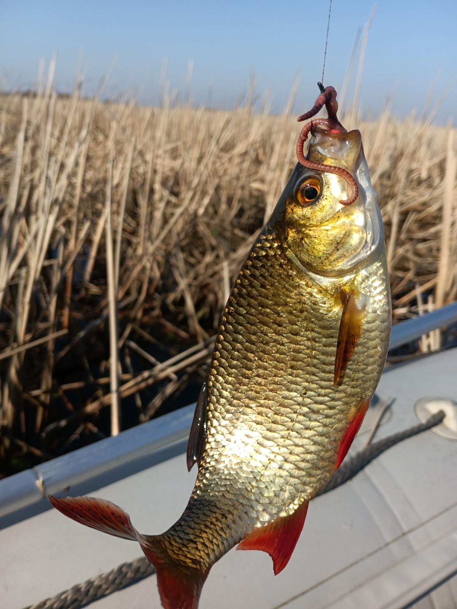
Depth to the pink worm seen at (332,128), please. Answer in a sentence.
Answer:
In camera coordinates, the pink worm seen at (332,128) has a depth of 25.7 centimetres.
